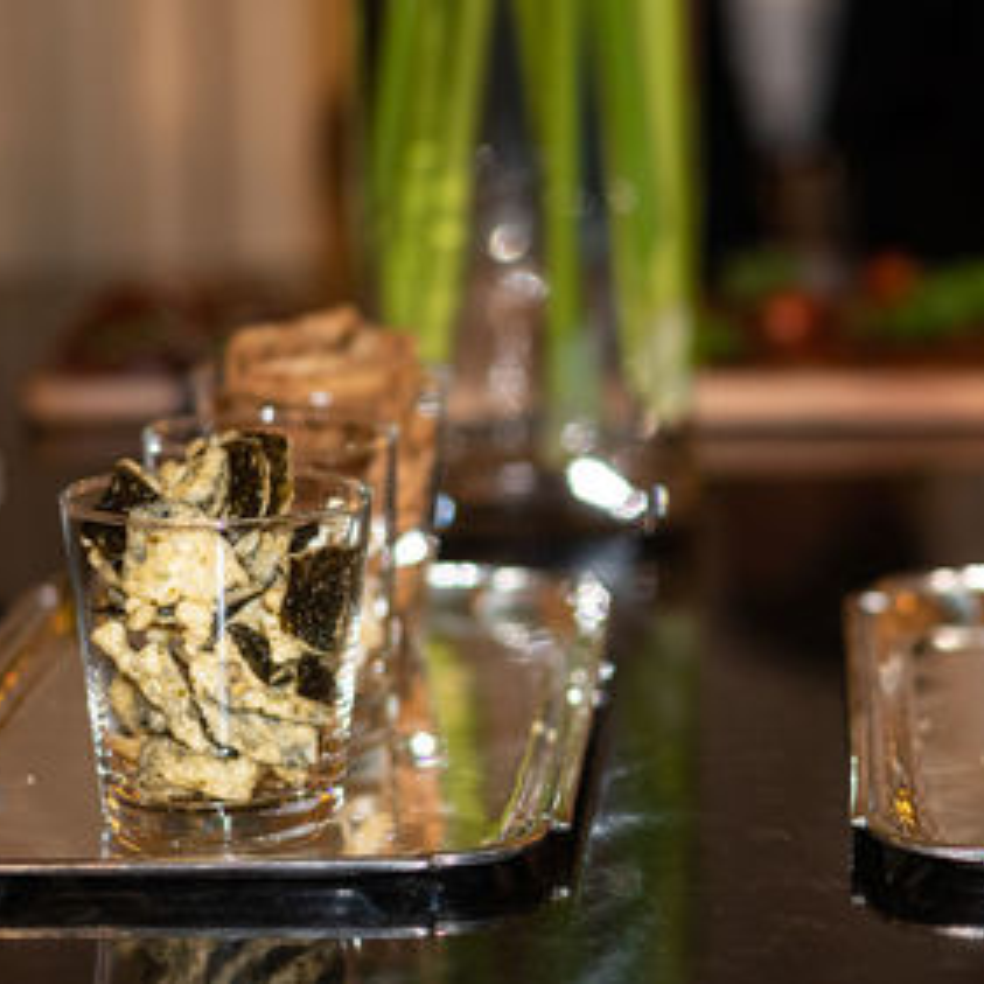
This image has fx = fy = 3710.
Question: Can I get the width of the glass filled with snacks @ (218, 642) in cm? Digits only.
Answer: 7.1

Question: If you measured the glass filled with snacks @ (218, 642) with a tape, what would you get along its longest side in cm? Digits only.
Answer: 10.6

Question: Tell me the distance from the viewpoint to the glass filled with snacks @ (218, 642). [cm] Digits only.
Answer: 93.2

